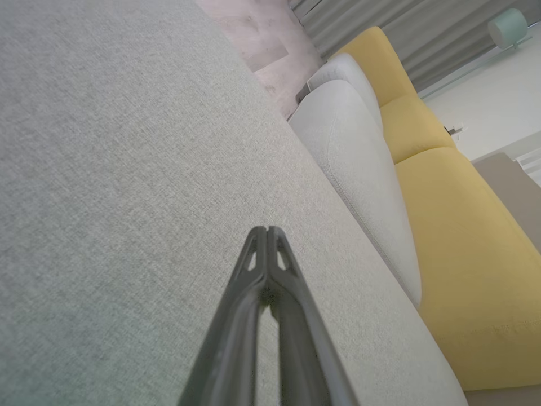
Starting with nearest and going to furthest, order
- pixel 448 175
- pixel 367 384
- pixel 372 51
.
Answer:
pixel 367 384
pixel 448 175
pixel 372 51

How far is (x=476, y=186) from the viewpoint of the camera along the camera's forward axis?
3.709 ft

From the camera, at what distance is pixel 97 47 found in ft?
0.591

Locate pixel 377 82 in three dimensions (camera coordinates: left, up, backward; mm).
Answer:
(-991, 1119, -2601)

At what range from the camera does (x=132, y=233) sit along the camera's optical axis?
0.141 meters

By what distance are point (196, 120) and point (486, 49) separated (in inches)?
154.24

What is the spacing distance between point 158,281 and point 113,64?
5.84 inches

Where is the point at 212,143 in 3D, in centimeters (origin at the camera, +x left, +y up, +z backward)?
(4.7, 4.8, -22.4)

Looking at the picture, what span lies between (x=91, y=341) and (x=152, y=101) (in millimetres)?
155

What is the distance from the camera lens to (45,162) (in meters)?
0.124

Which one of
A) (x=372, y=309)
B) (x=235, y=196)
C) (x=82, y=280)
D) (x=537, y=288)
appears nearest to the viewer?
(x=82, y=280)

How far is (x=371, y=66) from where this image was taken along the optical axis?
2596 mm

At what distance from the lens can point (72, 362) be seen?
102mm

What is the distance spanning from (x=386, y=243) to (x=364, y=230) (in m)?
0.079

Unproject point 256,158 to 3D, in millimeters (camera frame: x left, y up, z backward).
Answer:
(13, 43, -267)

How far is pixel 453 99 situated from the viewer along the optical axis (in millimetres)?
2555

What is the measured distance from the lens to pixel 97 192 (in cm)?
13.6

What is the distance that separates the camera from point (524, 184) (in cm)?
132.1

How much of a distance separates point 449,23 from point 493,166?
220.5 cm

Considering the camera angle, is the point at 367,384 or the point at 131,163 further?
the point at 367,384

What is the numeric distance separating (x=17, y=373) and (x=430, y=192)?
1.415m

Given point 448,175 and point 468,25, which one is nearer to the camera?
point 448,175
